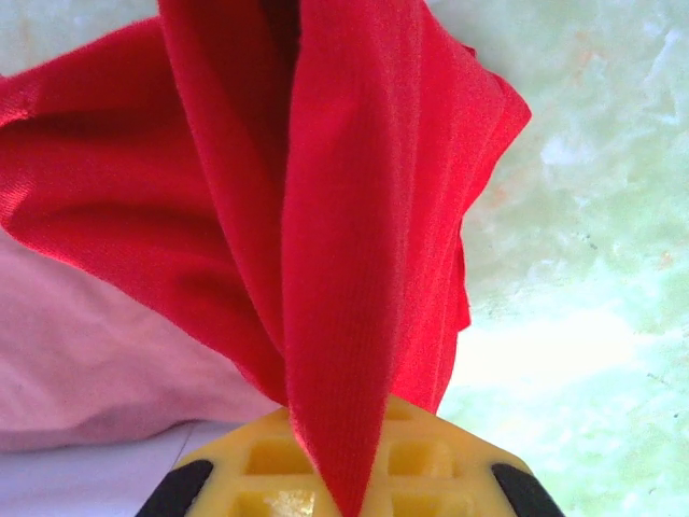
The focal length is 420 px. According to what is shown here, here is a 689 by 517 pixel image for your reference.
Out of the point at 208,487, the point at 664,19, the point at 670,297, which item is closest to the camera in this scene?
the point at 208,487

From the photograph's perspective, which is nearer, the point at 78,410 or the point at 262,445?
the point at 262,445

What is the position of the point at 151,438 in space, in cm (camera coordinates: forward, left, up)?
(29.9, 13.8, -12.9)

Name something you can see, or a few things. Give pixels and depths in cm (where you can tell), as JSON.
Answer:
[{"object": "salmon-pink t-shirt", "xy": [87, 367], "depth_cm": 28.3}, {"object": "red cloth", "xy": [355, 215]}]

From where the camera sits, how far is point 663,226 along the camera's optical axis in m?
0.271

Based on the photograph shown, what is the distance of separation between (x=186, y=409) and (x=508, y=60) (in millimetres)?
305

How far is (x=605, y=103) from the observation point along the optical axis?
0.250m

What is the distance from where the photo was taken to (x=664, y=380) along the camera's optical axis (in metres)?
0.303

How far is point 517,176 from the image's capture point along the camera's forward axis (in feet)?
0.867

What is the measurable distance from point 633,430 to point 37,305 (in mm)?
430

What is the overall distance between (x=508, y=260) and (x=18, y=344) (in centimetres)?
32.8

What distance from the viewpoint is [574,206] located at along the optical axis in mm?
269

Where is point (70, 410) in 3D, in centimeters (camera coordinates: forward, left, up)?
(28.5, 18.7, -10.4)

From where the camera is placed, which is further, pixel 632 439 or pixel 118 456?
pixel 632 439

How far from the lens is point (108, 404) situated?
0.287 meters

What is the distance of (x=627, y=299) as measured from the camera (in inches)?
11.26

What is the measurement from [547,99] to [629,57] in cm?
4.9

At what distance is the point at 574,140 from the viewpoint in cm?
25.7
